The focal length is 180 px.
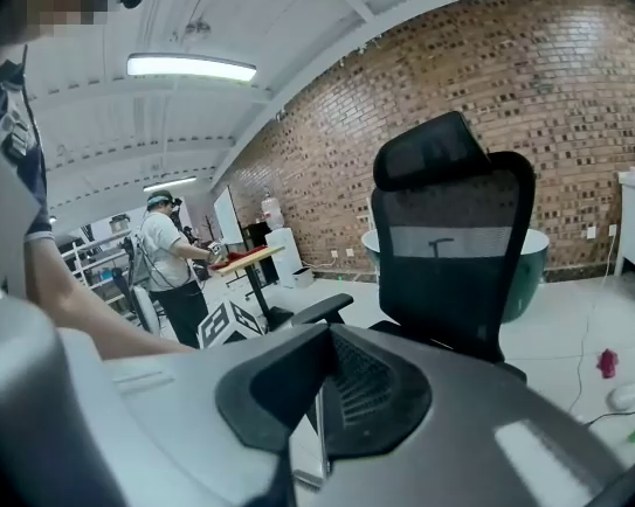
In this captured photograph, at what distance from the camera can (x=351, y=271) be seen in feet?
6.902

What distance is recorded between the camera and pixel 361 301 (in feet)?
5.528

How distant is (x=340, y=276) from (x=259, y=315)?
1092 mm

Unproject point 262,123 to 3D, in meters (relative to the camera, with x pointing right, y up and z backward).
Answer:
(-0.839, 1.884, -2.157)

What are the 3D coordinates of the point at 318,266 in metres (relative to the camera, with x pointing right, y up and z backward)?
(0.016, -0.190, -2.487)

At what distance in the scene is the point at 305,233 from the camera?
240.6cm

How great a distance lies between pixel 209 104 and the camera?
176.0 centimetres

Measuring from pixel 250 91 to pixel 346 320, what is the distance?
9.531 ft

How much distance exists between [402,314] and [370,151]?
141.5 cm

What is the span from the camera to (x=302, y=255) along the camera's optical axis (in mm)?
2650

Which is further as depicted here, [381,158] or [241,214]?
[241,214]

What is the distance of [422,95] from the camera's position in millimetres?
906

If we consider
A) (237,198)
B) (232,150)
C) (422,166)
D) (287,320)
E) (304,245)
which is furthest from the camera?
(237,198)

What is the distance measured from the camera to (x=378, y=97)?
3.699 feet

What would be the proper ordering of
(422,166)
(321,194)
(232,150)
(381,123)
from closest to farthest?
(422,166), (381,123), (321,194), (232,150)

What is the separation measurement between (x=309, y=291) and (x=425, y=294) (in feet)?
6.091

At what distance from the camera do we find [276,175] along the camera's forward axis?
7.760 ft

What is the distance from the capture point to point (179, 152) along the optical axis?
7.865 feet

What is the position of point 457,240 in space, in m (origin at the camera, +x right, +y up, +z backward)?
(0.360, 0.029, -0.377)

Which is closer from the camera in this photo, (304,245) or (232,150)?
(304,245)

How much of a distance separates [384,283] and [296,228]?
6.560ft

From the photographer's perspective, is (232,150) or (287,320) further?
(232,150)

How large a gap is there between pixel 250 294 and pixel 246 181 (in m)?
2.004
